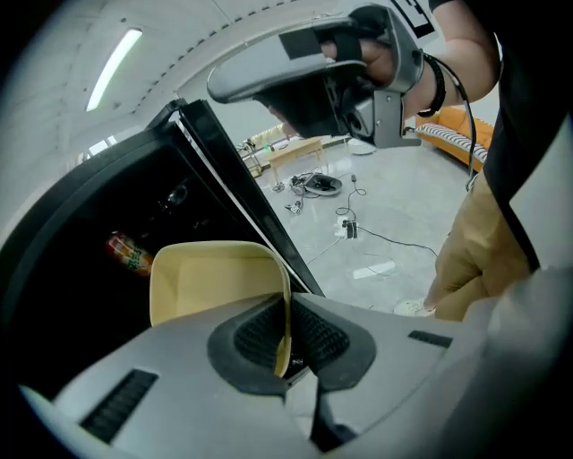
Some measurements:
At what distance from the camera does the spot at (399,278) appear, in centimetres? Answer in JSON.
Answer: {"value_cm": 74.9}
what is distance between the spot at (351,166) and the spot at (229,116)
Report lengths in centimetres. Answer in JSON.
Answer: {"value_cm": 262.4}
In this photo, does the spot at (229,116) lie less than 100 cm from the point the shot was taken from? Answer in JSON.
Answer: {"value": false}
